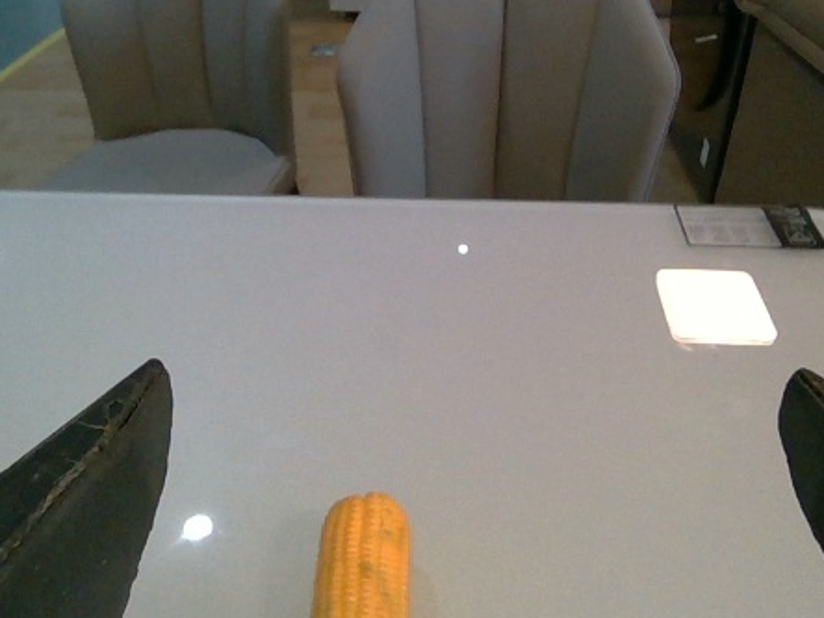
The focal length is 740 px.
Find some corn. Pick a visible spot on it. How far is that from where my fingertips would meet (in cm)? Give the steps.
Where the fingertips would meet: at (472, 392), depth ≈ 10.0 cm
Corn: at (360, 576), depth ≈ 37.7 cm
Ahead = object depth - fingertip depth = 37.7 - 10.0 = 27.7 cm
Right of the fingertips ≈ -3.5 cm
Down from the fingertips ≈ 15.7 cm
Distance = √(ahead² + right² + down²) = √(27.7² + (-3.5)² + 15.7²) = 32.0 cm
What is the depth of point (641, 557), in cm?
44.7
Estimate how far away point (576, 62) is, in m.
1.072
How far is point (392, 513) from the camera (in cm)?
41.8
